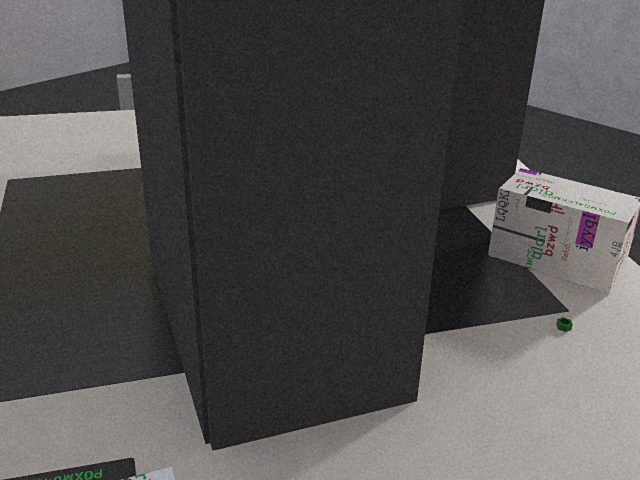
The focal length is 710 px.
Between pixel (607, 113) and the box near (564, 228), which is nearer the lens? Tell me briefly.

The box near (564, 228), by the look of it.

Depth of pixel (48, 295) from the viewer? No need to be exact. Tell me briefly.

Pixel (48, 295) sits about 70 cm away.

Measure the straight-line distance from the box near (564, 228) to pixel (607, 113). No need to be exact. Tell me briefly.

Just about 333 cm.

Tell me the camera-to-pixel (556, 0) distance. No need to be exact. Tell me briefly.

Roughly 370 cm from the viewpoint.

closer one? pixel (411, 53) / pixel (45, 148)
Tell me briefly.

The nearer one is pixel (411, 53).

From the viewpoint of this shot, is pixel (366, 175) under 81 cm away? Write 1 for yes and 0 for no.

1

